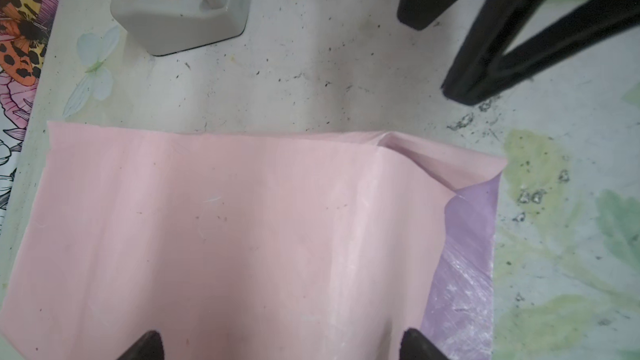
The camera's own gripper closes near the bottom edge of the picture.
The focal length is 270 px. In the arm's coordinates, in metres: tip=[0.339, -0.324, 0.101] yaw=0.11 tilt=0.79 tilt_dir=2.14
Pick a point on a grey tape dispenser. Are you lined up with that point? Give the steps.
Grey tape dispenser: pixel (179, 7)
Going straight down, the gripper lands at: (287, 345)
Offset right in the image: about -0.112 m
Offset up in the image: about 0.222 m
Image right, in the arm's axes = (cos(yaw), sin(yaw)) = (cos(0.11), sin(0.11)) = (0.994, 0.110)
Image up, in the arm's axes = (-sin(yaw), cos(yaw)) = (-0.110, 0.994)
Move = offset right * image right + offset up * image up = -0.112 * (0.994, 0.110) + 0.222 * (-0.110, 0.994) = (-0.136, 0.208) m
Target = tip + move = (0.339, -0.324) + (-0.136, 0.208) = (0.203, -0.116) m
Distance to move = sqrt((-0.136)^2 + 0.208^2) = 0.249 m
Lined up (within 0.02 m)? 0.249 >= 0.02, so no
